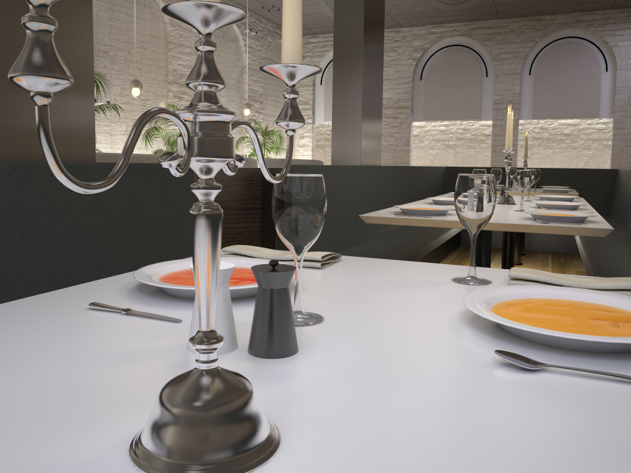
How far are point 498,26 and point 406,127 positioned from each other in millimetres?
2613

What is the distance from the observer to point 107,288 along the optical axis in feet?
3.52

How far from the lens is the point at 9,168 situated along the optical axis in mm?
1423

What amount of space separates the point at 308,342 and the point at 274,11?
10.4 m

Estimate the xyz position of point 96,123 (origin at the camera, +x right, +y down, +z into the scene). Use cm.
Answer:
(-276, -143, 688)

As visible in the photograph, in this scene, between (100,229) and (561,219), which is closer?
(100,229)

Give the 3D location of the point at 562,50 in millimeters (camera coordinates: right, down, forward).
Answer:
(4663, -3514, 10251)

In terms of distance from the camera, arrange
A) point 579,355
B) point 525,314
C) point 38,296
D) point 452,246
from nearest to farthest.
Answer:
point 579,355 < point 525,314 < point 38,296 < point 452,246

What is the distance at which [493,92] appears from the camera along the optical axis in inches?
423

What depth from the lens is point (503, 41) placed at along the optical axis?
10566 mm

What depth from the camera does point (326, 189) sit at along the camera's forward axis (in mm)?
3426

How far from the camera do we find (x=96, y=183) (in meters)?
0.35

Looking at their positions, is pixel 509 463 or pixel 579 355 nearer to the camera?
pixel 509 463

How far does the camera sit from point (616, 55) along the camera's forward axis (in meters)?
9.85

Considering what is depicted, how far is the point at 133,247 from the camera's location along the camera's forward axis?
72.7 inches

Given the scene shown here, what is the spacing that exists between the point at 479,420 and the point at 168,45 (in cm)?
839

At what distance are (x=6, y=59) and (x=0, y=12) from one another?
0.51ft

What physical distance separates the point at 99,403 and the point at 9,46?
69.1 inches

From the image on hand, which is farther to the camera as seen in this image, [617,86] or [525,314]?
[617,86]

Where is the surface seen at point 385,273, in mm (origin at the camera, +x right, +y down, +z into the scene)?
(159, 83, 1261)

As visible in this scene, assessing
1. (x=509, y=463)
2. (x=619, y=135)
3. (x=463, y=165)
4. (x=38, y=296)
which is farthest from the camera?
(x=463, y=165)

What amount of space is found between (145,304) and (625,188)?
5915mm

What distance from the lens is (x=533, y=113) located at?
10.6 metres
